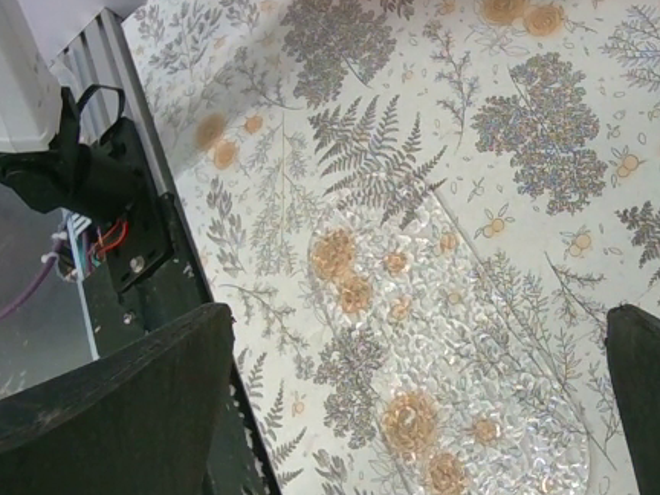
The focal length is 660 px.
**Question:** Which sits further from the lens, pixel x=456, y=64 or pixel x=103, y=2?
**Answer:** pixel x=103, y=2

**Question:** Is it the case that pixel x=152, y=109 lies farther from the camera than pixel x=624, y=130?
**Answer:** Yes.

**Question:** depth check: pixel x=104, y=396 vs pixel x=390, y=440, which is farther
**Answer:** pixel x=390, y=440

**Question:** So how far away from us is pixel x=515, y=388 in this picture in centimeters? Round it. Leave out the unit.
**Answer:** 40

